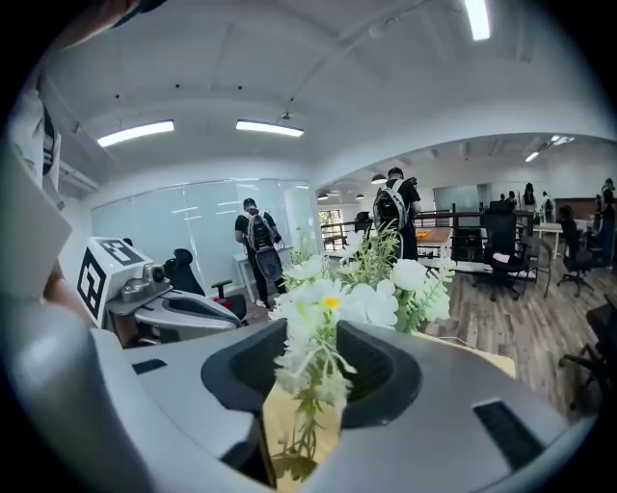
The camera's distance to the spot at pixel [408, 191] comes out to 128 centimeters.
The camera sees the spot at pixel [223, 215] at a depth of 300 centimeters.
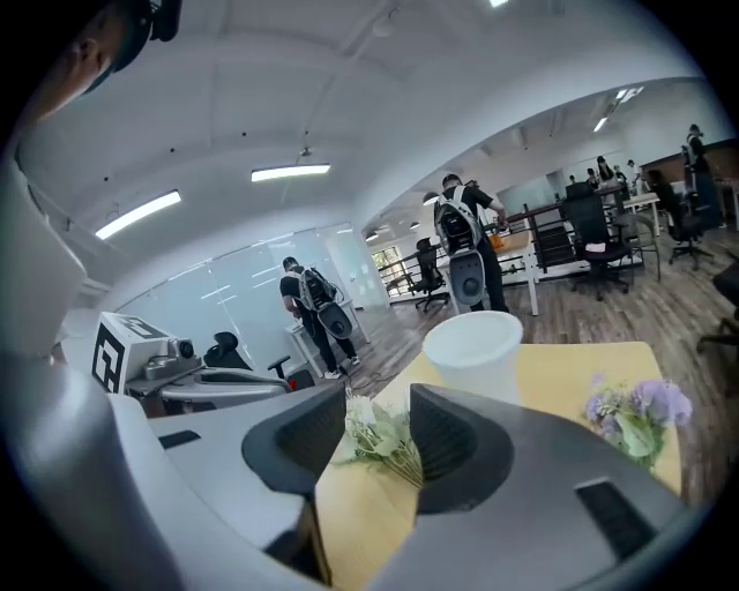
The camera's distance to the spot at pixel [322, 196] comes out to 389 centimeters.
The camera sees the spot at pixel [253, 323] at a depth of 286 centimeters.
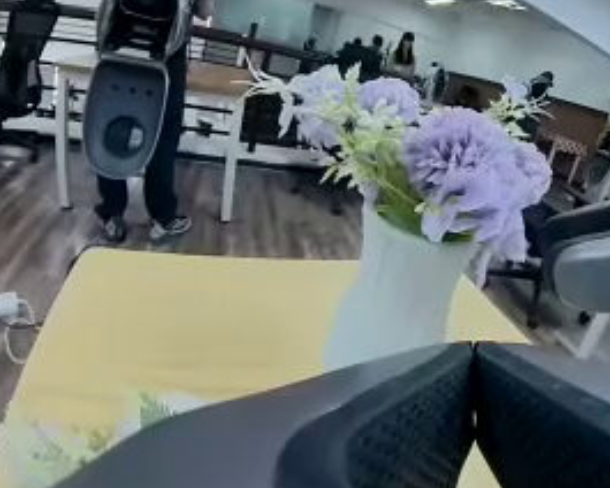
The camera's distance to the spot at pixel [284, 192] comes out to 282 centimeters.
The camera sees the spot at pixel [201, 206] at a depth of 245 centimeters.
